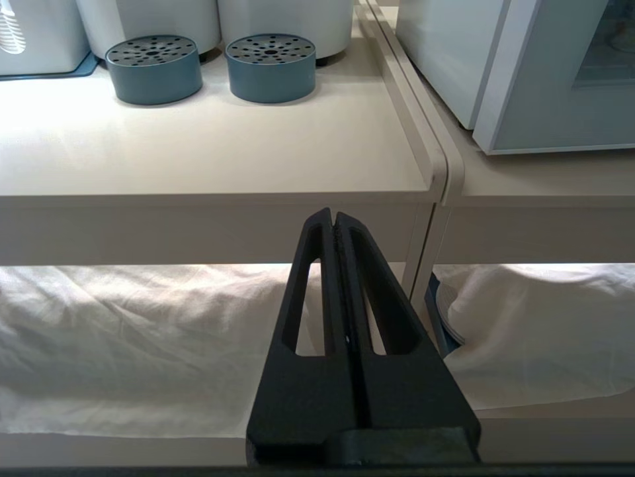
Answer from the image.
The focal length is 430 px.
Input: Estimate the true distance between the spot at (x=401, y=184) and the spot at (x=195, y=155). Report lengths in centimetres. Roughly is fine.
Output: 22 cm.
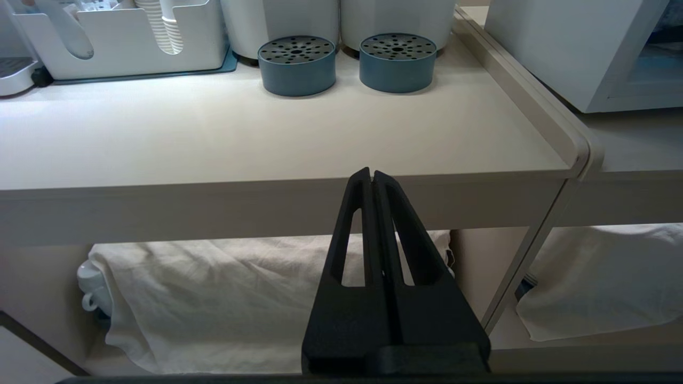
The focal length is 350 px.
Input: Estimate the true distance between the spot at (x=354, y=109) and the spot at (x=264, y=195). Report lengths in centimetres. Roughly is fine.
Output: 19 cm.
